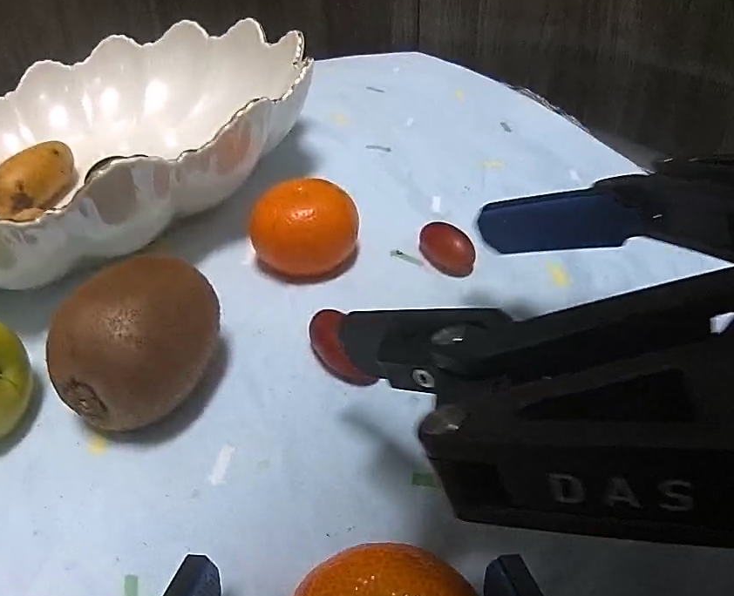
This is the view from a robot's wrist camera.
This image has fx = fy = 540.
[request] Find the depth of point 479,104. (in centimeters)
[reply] Maybe 37.5 centimeters.
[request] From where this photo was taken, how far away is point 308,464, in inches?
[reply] Close to 6.2 inches.
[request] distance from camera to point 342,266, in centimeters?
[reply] I'd say 23.3 centimeters.
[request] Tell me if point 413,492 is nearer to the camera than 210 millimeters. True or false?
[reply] True
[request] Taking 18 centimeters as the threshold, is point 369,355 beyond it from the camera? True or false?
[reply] False
